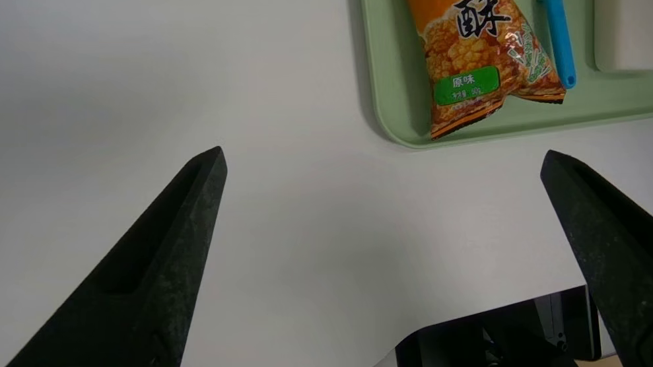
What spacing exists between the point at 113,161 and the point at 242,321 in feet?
0.449

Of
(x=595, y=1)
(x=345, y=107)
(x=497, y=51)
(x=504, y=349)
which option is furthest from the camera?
(x=504, y=349)

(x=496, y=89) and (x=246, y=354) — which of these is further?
(x=246, y=354)

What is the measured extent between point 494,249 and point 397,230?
8.7cm

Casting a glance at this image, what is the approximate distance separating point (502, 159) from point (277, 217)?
7.19 inches

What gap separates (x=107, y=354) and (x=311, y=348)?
0.872ft

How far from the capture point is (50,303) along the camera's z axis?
0.276 meters

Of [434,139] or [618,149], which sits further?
[618,149]

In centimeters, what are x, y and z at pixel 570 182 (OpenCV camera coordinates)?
(6.2, 0.0, 10.5)

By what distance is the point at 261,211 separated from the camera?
298 millimetres

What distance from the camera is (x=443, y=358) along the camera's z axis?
464 mm

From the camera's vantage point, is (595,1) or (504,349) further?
(504,349)

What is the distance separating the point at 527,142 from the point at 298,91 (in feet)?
0.626

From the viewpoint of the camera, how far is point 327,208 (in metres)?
0.307

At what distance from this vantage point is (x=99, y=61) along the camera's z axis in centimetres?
27.0

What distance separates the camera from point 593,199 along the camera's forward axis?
9.7 cm

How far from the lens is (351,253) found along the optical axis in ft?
1.030

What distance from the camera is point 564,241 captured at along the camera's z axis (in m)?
0.352

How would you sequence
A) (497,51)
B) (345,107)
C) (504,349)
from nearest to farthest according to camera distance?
1. (497,51)
2. (345,107)
3. (504,349)

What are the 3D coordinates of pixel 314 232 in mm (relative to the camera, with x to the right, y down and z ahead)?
(-8, 35, 307)

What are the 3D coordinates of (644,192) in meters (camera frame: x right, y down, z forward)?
(0.288, 0.008, 0.366)

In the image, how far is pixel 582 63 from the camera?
34.1cm

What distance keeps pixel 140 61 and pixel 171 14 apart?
0.036 meters
